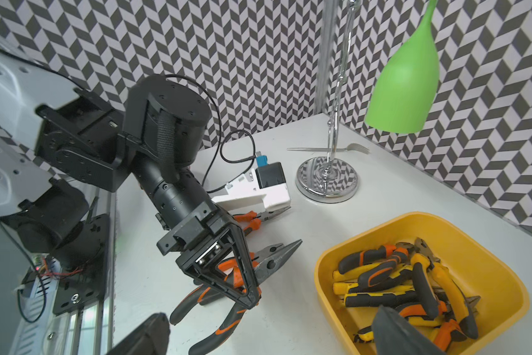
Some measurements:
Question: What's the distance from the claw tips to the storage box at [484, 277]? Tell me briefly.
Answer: Around 14.7 inches, I'd say.

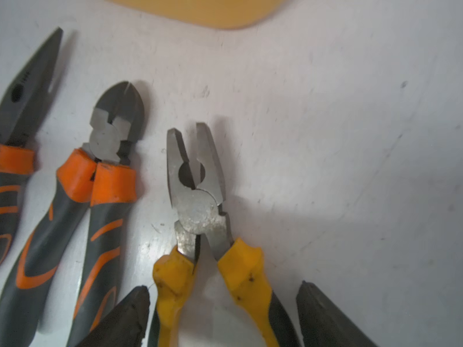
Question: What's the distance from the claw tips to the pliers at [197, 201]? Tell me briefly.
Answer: Around 1.6 inches, I'd say.

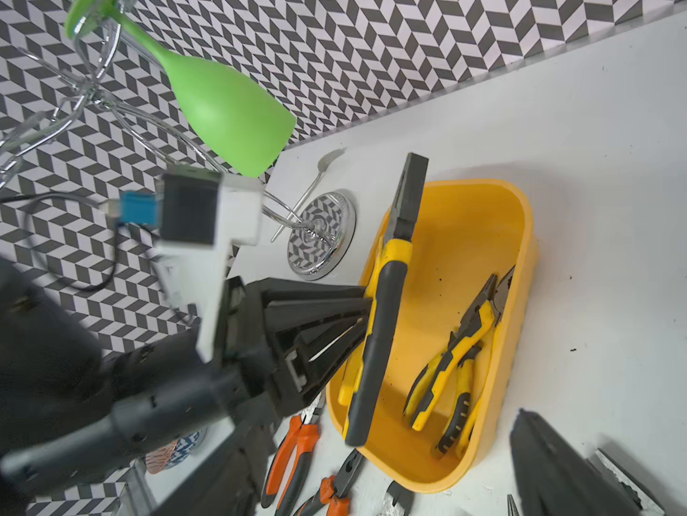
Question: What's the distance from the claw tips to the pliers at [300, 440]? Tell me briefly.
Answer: Around 12.4 inches, I'd say.

